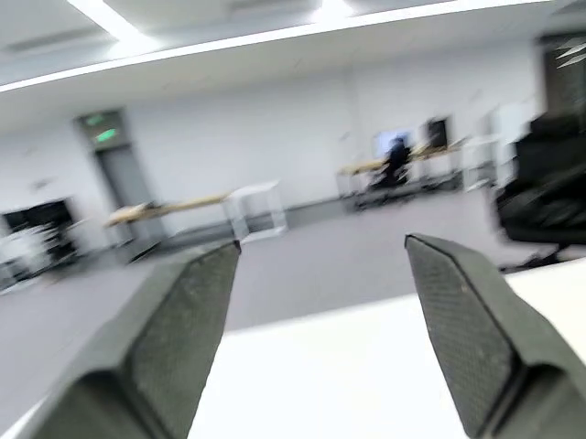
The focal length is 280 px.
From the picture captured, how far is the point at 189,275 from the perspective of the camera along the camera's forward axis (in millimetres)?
68

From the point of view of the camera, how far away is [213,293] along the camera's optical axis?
79 millimetres

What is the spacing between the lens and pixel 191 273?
6.9 centimetres

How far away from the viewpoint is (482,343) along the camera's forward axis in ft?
0.189

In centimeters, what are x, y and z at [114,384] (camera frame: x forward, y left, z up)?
(4.9, 3.4, -2.7)

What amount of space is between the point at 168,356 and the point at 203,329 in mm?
13

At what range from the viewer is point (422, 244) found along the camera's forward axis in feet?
0.279

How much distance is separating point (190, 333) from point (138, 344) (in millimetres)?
16

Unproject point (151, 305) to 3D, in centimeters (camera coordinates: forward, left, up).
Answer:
(5.9, 3.3, -1.5)

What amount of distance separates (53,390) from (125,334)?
0.013 metres

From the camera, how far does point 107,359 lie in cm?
4.8

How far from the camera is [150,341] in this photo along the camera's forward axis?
0.056 meters

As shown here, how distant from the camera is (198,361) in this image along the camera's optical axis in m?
0.071

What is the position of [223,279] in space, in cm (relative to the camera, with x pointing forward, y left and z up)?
(8.6, 2.6, -1.4)

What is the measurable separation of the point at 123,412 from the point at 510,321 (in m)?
0.075

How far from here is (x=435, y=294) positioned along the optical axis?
0.078 meters

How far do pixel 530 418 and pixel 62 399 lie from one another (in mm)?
82
